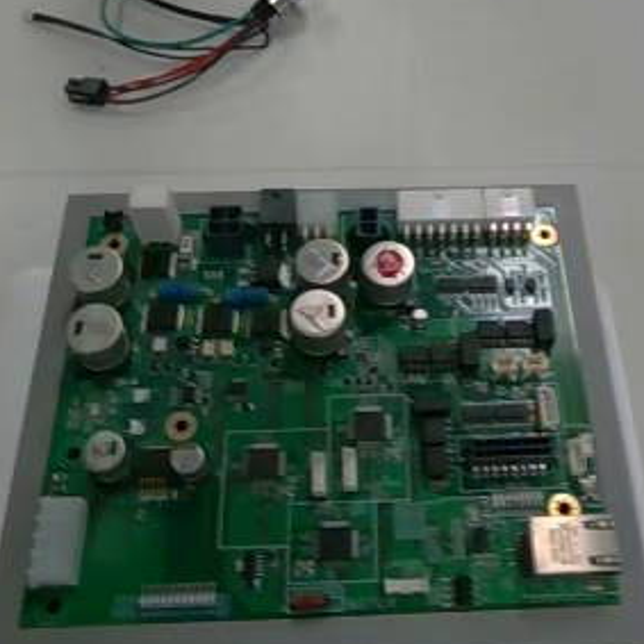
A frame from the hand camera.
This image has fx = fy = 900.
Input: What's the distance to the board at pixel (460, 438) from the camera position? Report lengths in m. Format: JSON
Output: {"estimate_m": 0.281}
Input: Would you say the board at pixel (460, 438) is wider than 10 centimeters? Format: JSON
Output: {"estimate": true}
